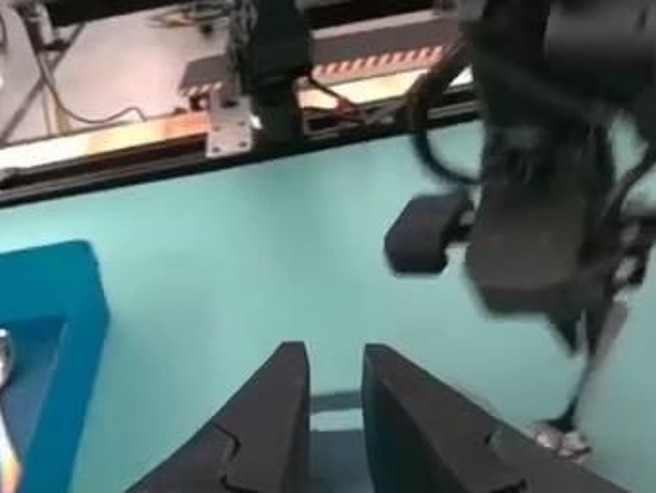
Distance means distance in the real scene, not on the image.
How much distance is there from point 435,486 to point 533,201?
23.1cm

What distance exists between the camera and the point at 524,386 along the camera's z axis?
0.41 meters

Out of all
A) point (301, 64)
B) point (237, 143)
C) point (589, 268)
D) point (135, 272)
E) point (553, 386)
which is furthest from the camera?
point (237, 143)

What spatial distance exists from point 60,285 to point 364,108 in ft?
1.30

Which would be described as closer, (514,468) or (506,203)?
(514,468)

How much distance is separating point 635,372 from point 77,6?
92.6 cm

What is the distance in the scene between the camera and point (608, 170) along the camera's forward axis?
0.29 metres

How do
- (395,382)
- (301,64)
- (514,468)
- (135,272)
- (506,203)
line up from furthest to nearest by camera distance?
(301,64) → (135,272) → (506,203) → (395,382) → (514,468)

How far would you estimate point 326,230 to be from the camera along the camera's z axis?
57.7cm

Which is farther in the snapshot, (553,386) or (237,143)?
(237,143)

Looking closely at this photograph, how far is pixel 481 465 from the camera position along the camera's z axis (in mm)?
65

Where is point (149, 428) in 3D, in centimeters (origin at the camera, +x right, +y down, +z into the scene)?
(-12.4, 12.5, 41.8)

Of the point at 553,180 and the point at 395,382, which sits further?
the point at 553,180

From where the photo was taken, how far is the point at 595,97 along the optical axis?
9.78 inches

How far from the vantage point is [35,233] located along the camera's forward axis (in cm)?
63.1

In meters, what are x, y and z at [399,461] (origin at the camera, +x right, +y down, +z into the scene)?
(0.009, 0.029, 0.084)

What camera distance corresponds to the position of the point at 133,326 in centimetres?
50.4

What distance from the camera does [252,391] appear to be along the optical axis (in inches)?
3.26

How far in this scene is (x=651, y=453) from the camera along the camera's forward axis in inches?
14.30

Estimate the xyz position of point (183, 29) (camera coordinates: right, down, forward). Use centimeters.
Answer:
(-89.9, -133.9, 382.0)

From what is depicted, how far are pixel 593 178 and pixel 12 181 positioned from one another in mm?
657

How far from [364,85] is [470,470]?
762 millimetres

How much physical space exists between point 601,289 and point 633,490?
5.77 inches
